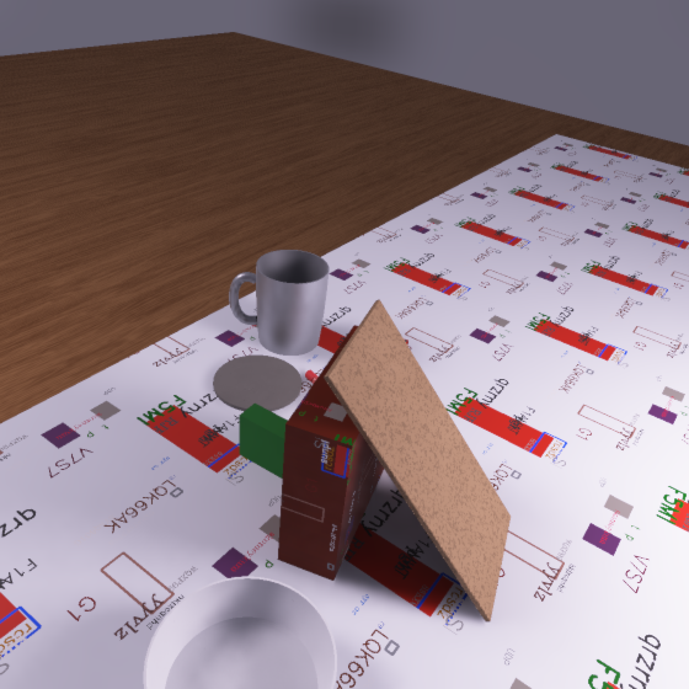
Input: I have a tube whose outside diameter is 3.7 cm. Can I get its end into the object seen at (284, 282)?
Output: Yep.
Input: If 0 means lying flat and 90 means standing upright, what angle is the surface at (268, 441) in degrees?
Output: 90
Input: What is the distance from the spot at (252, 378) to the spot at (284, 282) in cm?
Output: 10.0
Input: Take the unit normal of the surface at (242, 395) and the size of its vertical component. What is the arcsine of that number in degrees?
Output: 90
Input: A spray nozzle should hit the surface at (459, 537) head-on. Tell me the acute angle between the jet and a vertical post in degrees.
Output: 51
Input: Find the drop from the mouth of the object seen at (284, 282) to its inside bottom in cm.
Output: 8.8
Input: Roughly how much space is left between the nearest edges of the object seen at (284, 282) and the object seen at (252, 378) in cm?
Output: 1.1
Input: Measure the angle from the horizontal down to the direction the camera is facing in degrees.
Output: 34
